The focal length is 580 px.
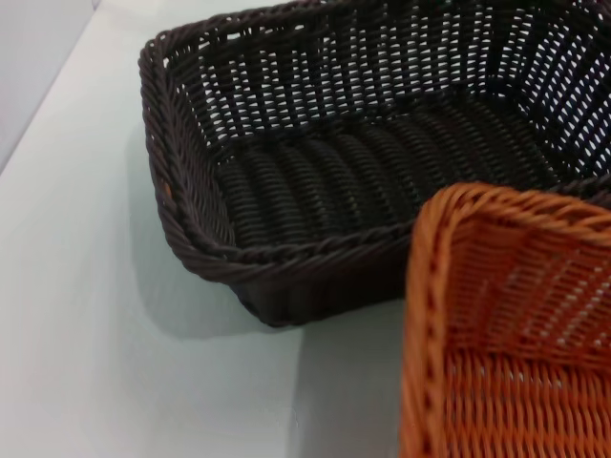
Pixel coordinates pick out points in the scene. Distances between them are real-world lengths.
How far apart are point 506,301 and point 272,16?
11.36 inches

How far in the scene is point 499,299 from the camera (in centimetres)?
38.6

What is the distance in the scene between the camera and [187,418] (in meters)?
0.385

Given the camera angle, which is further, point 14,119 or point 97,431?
point 14,119

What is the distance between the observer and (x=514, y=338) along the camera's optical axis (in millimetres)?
401

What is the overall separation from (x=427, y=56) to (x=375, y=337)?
0.918 ft

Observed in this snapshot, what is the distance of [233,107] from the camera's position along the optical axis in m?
0.519

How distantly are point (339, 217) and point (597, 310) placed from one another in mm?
197

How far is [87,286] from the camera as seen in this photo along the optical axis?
45.1 centimetres

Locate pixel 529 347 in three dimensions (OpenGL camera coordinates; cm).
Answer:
(15.8, -8.0, -40.2)

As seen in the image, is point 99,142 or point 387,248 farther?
point 99,142

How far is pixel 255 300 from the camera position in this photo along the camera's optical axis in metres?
0.386

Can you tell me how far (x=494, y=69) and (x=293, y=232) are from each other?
0.271m

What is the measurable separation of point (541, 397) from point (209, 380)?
222 mm

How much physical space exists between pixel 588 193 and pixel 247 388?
259 millimetres

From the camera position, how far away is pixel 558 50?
517 millimetres

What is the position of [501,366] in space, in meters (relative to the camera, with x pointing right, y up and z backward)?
(0.138, -0.092, -0.399)

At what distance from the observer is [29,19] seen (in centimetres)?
58.8

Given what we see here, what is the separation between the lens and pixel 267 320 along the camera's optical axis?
1.363 feet

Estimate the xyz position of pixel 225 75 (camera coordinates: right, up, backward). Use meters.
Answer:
(-0.063, 0.133, -0.499)

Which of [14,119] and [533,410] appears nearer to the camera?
[533,410]
